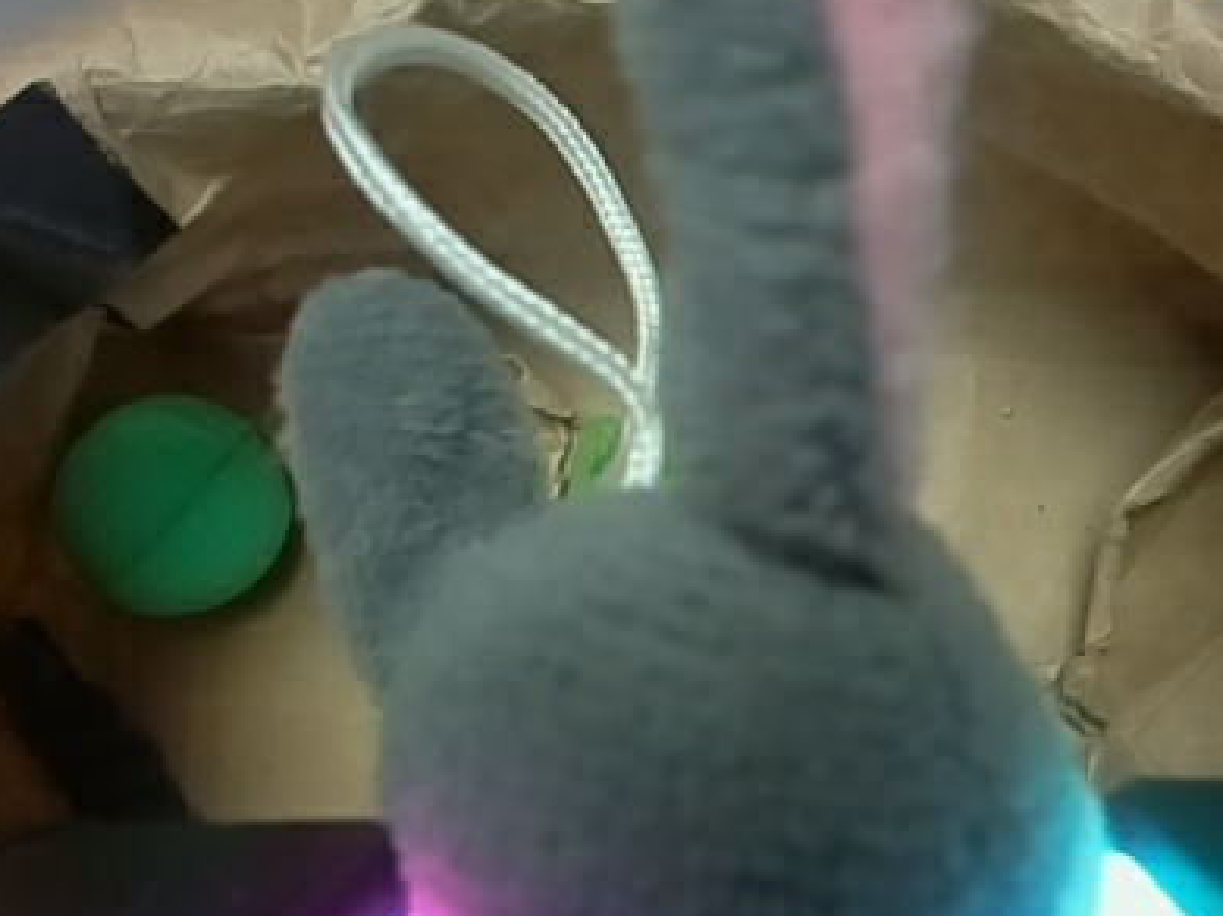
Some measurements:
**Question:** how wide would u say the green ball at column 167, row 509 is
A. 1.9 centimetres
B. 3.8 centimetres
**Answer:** B.

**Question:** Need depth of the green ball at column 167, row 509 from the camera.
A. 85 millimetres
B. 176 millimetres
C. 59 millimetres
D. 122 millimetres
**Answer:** B.

